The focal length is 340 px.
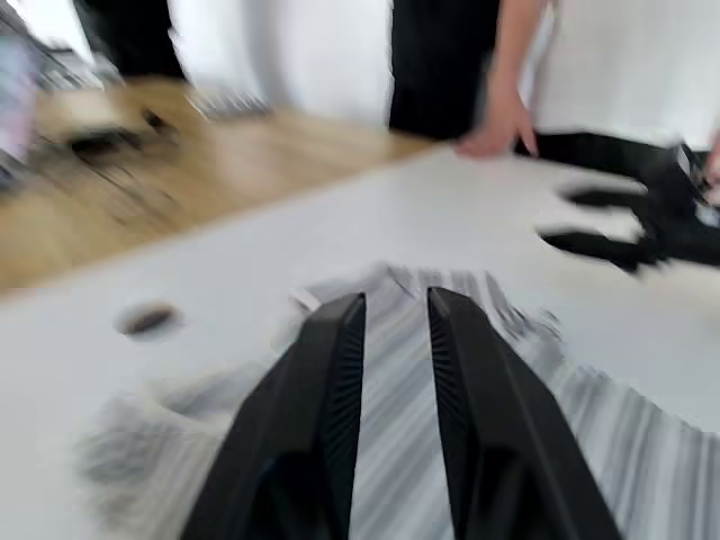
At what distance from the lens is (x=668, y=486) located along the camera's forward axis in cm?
21.0

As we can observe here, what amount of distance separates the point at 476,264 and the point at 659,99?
2.035 ft

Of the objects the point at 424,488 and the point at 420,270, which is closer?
the point at 424,488

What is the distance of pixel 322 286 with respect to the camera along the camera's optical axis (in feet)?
1.17

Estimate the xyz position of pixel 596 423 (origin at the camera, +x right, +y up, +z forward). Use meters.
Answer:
(0.158, -0.096, 0.242)

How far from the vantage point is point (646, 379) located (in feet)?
0.90

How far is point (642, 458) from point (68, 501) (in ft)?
1.19

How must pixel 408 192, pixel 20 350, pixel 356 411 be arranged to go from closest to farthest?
1. pixel 356 411
2. pixel 20 350
3. pixel 408 192

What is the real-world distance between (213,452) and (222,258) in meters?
0.24

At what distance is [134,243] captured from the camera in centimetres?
40.5

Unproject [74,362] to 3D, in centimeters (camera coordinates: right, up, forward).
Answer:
(-25.0, -6.2, 28.4)

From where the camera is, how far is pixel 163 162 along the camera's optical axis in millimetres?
605

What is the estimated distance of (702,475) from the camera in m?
0.21

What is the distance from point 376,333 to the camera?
1.004 feet

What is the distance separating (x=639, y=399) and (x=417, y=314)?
0.600 ft

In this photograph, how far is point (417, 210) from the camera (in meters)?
0.51

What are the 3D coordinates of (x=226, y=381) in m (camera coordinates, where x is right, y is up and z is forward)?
(-0.112, -0.072, 0.260)

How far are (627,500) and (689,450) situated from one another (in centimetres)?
6.7

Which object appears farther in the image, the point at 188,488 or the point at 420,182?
the point at 420,182

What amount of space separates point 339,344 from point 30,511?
267 mm

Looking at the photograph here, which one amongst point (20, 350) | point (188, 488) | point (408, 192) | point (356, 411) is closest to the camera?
point (356, 411)

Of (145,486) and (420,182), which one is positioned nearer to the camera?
(145,486)

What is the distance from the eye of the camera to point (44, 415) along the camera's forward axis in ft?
0.81
